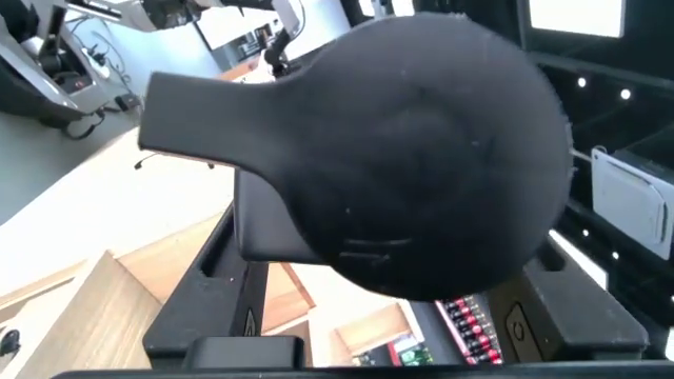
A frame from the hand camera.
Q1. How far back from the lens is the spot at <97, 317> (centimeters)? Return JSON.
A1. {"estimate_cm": 51.4}

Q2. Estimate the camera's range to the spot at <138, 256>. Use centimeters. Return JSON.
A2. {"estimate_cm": 60.9}

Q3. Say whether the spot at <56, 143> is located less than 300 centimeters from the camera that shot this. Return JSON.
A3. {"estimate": true}

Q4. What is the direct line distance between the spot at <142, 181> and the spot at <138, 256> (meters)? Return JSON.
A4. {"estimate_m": 0.278}

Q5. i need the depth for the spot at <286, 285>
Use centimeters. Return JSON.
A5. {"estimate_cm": 68.0}

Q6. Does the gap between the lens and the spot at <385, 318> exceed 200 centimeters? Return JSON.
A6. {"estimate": false}

